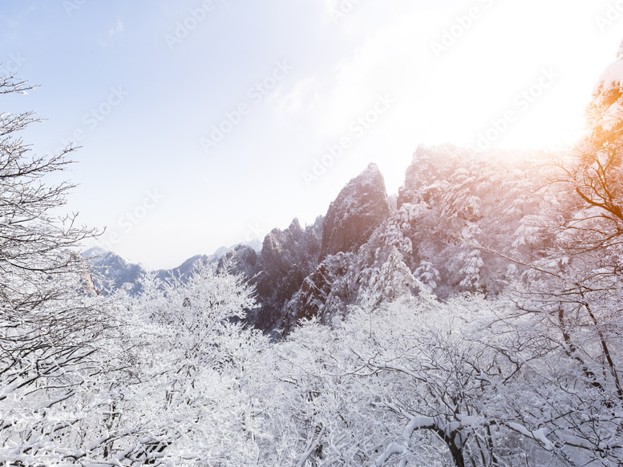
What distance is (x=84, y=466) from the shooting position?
15.3ft

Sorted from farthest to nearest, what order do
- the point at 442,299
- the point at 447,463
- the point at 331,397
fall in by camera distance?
the point at 442,299 > the point at 331,397 > the point at 447,463

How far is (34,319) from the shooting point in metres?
4.23

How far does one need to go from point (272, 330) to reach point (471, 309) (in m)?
56.7

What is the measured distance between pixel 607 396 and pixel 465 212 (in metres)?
43.7

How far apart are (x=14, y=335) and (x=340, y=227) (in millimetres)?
69813

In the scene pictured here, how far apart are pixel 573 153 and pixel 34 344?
11.8 meters

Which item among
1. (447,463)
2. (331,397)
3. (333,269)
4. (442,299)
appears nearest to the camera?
(447,463)

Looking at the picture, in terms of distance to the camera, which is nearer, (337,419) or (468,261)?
(337,419)

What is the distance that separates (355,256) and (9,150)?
206 feet

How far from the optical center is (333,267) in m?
65.0

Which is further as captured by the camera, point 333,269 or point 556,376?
point 333,269

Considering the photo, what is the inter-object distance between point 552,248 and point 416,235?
137 ft

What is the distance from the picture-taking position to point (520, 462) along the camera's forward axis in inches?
395

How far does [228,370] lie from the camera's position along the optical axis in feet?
46.6

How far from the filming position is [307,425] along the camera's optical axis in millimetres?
14301

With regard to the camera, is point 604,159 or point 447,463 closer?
point 604,159

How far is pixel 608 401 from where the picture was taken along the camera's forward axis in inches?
281

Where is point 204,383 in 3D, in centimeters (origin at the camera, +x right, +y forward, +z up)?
(-358, 913, -497)

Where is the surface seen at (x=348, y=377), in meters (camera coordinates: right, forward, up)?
(1.37, 11.15, -5.62)

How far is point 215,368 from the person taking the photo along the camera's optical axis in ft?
47.6

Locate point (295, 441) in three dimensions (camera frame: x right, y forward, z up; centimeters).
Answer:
(-72, 1151, -850)

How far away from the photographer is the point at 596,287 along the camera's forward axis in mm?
7151
